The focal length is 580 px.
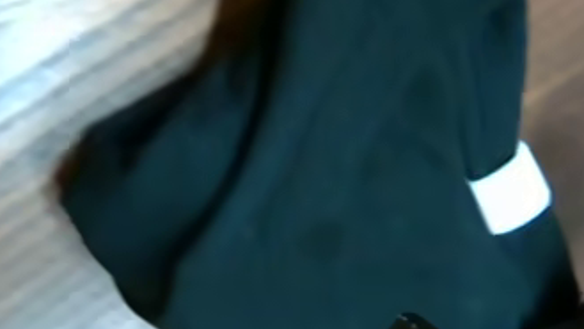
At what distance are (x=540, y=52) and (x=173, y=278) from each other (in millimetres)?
215

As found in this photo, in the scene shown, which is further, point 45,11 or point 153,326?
point 153,326

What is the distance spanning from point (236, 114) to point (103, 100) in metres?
0.047

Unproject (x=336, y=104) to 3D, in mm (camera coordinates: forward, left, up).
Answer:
(229, -16, 24)

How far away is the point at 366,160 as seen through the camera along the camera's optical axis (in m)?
0.245

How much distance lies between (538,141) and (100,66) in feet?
0.748

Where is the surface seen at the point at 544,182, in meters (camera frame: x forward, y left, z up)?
(0.302, -0.118, -0.008)

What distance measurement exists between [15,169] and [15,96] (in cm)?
2.4

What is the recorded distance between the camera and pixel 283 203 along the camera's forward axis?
0.226 m

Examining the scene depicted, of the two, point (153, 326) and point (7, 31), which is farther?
point (153, 326)

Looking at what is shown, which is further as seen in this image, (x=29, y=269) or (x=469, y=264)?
(x=469, y=264)

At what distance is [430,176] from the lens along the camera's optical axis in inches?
10.34

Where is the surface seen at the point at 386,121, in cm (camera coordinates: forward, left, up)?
(24.5, -3.7, 1.8)

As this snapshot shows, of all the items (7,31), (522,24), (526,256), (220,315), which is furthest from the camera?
(526,256)

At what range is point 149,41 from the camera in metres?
0.196

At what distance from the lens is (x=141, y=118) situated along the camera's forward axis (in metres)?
0.198

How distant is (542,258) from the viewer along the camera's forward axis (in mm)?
304

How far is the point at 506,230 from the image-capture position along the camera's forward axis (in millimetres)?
290

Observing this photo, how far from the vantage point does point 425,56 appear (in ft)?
0.801

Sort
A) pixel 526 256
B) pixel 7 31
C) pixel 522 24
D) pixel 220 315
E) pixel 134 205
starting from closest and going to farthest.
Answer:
1. pixel 7 31
2. pixel 134 205
3. pixel 220 315
4. pixel 522 24
5. pixel 526 256

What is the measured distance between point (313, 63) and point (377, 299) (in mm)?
110

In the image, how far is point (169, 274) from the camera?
0.202 meters
